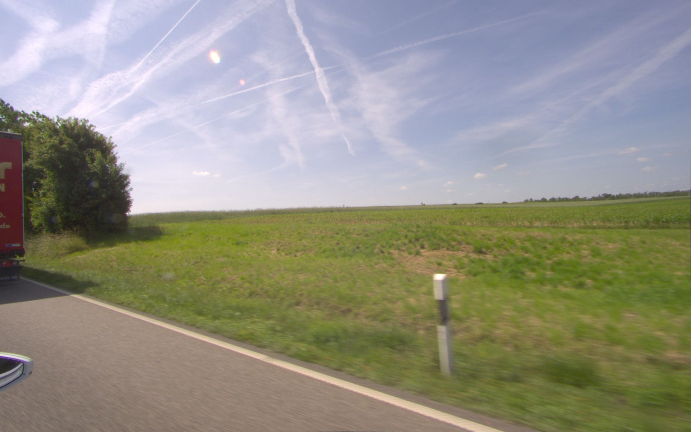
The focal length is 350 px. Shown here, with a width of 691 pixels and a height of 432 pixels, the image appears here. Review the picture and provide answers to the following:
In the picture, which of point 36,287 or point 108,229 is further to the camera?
point 108,229

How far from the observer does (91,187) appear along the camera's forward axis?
1917 centimetres

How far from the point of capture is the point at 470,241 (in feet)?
49.1

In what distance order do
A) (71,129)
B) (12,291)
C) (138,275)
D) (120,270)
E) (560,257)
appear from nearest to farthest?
(12,291)
(138,275)
(120,270)
(560,257)
(71,129)

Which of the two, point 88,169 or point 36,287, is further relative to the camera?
point 88,169

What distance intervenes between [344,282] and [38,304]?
6.17 m

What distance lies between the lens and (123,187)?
64.8ft

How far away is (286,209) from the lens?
4934 cm

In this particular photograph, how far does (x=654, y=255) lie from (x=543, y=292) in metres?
7.22

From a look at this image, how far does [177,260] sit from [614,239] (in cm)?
1708

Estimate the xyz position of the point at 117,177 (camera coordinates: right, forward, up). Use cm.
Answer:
(-1271, 1964, 241)

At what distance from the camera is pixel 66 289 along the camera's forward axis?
855 cm

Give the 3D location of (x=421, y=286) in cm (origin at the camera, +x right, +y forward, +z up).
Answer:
(178, 827, -144)

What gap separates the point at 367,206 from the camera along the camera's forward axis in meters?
57.1

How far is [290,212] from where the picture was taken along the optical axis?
49.1 m

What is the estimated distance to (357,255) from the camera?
1333 centimetres

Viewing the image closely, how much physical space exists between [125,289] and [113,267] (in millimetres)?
5125

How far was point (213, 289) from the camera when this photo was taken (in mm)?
8623

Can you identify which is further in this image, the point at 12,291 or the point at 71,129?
the point at 71,129

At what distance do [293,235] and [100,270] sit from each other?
27.2 feet

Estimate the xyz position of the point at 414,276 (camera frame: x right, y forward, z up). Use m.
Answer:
(1.95, 10.04, -1.47)

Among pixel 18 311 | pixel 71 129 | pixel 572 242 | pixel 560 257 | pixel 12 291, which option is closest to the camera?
pixel 18 311

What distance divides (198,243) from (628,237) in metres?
18.8
